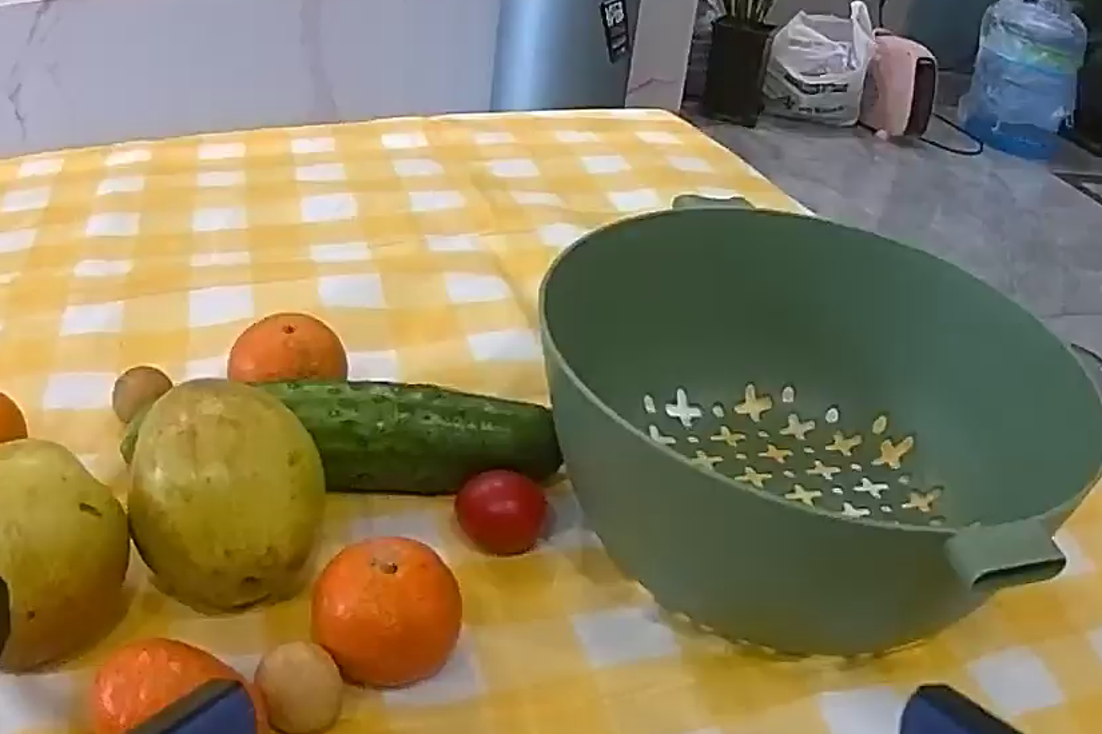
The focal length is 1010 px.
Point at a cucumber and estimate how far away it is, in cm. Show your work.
Pixel: (384, 437)
Endpoints: (409, 493), (411, 385)
Size in pixels = √((411 − 409)² + (493 − 385)²) = 108 px
True size ≈ 3.5 cm
Distance = focal length × true size ÷ size in pixels = 1010 × 3.5 ÷ 108 = 32.7 cm
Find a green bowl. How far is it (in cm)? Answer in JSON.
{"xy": [814, 430], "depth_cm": 36.9}
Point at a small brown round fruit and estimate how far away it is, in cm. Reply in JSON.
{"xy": [295, 683], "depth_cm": 23.1}
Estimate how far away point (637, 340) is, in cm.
38.0
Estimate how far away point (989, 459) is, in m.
0.33
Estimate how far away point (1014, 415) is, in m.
0.32
